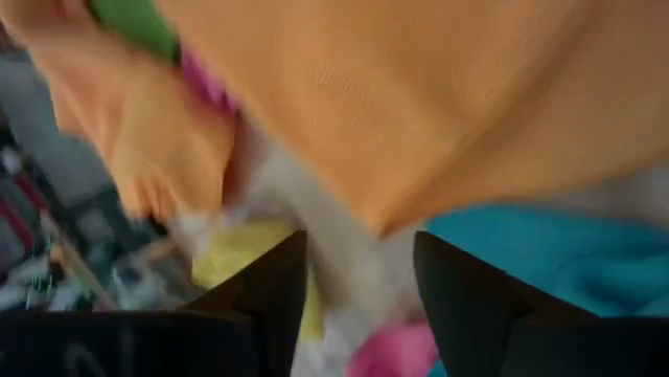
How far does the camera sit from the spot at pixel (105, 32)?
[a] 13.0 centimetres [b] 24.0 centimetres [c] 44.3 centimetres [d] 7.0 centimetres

b

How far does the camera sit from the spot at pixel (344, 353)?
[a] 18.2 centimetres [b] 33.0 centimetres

b

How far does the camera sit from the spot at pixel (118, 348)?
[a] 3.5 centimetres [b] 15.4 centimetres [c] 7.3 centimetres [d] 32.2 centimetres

a

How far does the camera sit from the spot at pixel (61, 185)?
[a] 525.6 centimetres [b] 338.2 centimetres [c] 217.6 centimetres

b

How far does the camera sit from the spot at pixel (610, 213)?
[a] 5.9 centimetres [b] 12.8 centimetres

b

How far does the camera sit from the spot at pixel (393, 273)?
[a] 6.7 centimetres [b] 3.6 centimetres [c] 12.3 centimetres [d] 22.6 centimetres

d

